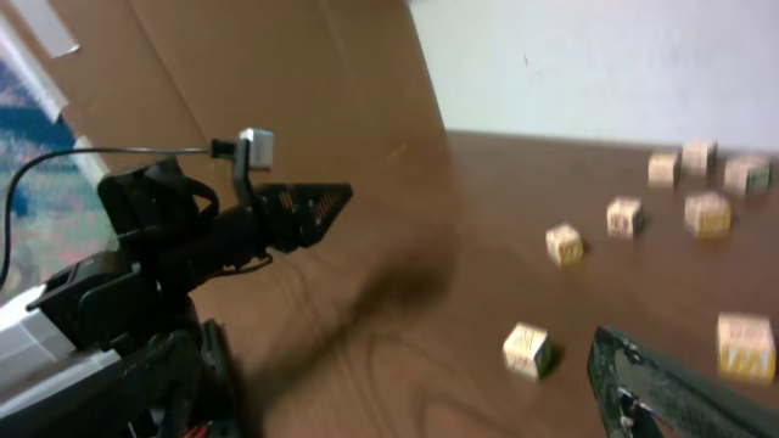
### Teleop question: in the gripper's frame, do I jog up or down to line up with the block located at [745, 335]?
Down.

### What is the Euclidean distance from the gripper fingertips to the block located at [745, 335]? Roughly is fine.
Approximately 34 cm.

